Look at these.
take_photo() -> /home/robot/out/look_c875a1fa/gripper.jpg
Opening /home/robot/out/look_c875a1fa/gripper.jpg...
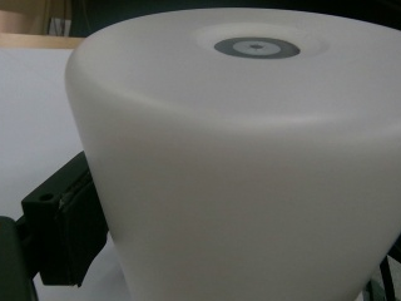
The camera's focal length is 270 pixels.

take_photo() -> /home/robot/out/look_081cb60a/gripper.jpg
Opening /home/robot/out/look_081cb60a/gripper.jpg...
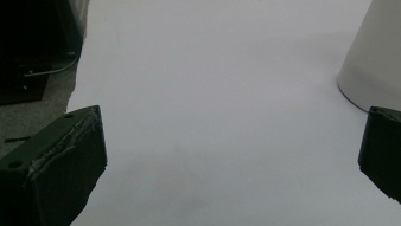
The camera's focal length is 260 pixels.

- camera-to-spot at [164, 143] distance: 0.187 meters
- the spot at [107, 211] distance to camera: 0.152 meters
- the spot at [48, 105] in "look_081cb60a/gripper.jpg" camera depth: 1.117 meters
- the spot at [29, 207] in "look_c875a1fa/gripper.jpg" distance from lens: 0.067 meters
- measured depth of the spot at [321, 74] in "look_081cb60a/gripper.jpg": 0.251 meters
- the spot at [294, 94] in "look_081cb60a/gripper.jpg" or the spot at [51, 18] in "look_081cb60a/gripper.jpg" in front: the spot at [294, 94] in "look_081cb60a/gripper.jpg"
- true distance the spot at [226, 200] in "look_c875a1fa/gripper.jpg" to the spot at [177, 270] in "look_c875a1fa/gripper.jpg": 0.025 meters
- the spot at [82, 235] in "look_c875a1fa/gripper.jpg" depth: 0.075 meters
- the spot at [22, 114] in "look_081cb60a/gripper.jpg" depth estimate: 1.083 meters
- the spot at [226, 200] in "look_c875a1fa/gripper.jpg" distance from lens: 0.046 meters
